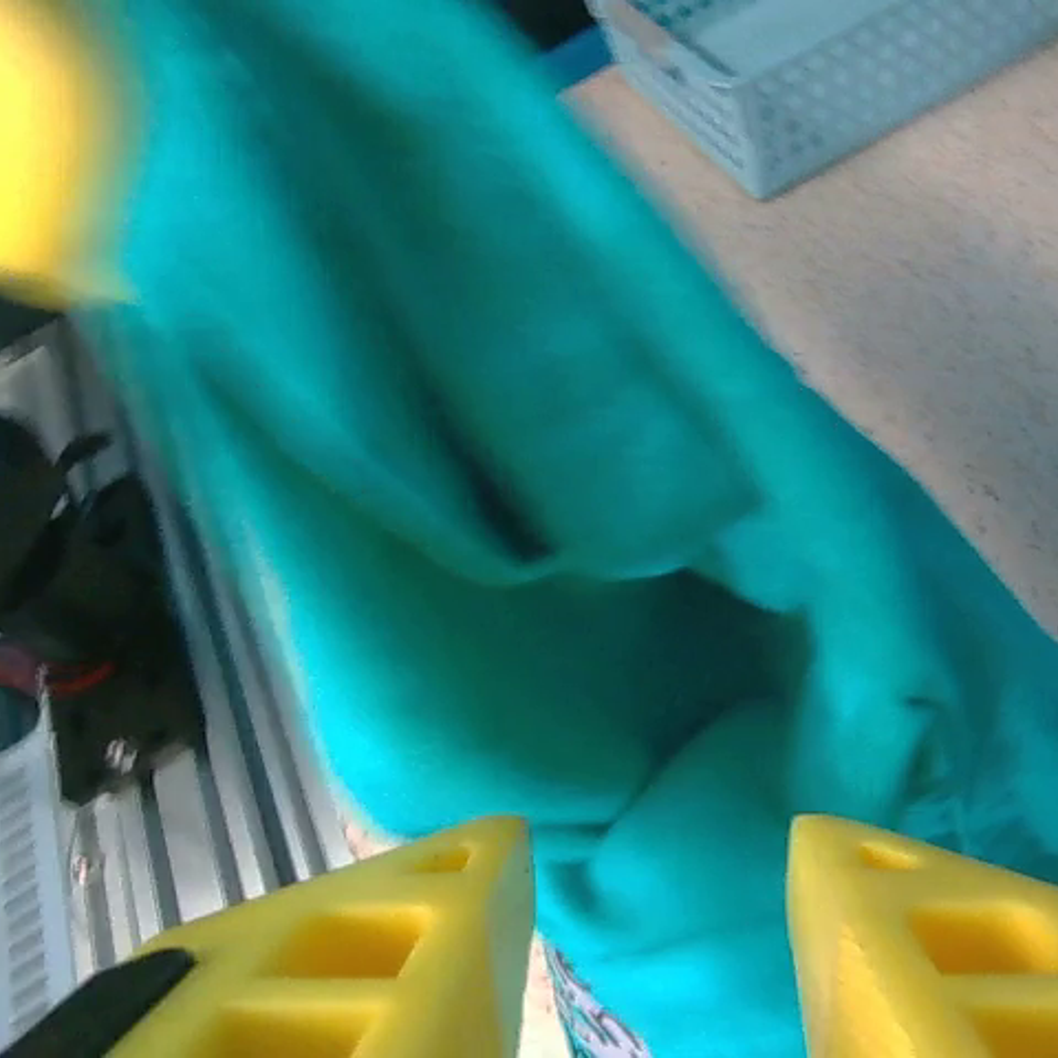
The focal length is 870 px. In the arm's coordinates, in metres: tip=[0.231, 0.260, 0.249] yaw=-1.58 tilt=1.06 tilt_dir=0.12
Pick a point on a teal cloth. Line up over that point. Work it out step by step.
Teal cloth: pixel (591, 446)
Spot straight below the gripper: (824, 1022)
Offset right in the picture ≈ 0.002 m
Offset up in the picture ≈ 0.031 m
Picture right, in the arm's axes = (cos(yaw), sin(yaw)) = (cos(-1.58), sin(-1.58)) = (-0.009, -1.000)
Picture up, in the arm's axes = (-sin(yaw), cos(yaw)) = (1.000, -0.009)
Move = offset right * picture right + offset up * picture up = 0.002 * (-0.009, -1.000) + 0.031 * (1.000, -0.009) = (0.031, -0.002) m
Target = tip + move = (0.231, 0.260) + (0.031, -0.002) = (0.262, 0.258) m
Distance to move = sqrt(0.031^2 + (-0.002)^2) = 0.031 m
Lined up before moving (within 0.02 m)? 0.031 >= 0.02, so no
